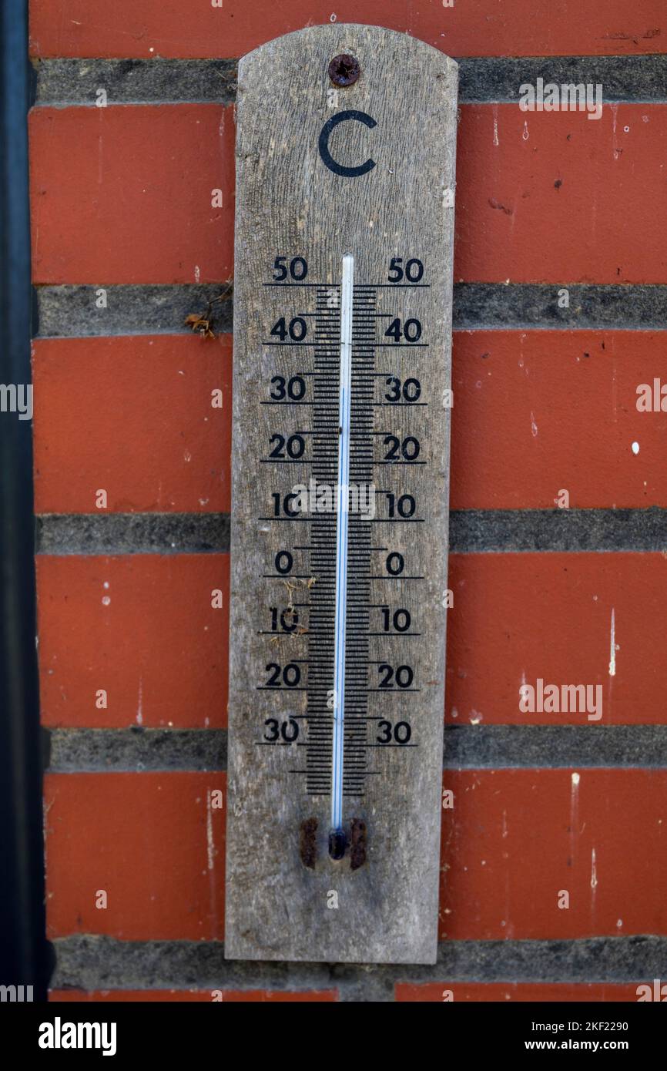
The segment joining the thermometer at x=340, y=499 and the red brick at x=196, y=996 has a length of 0.20 m.
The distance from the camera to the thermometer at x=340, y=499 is 0.49 m.
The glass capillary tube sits 0.49 m from the camera.
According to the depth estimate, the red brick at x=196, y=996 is 0.51 m from the camera.
